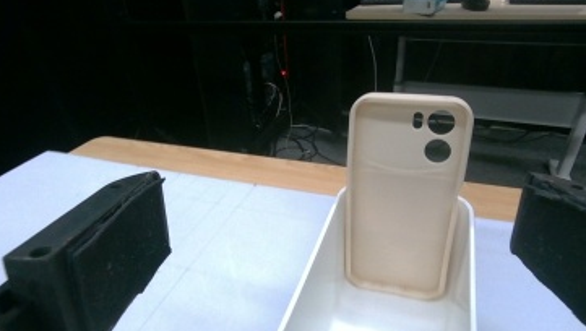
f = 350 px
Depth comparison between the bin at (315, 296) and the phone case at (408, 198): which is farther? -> the phone case
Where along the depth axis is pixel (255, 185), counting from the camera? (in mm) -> 466 mm
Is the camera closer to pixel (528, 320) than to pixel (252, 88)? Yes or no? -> yes
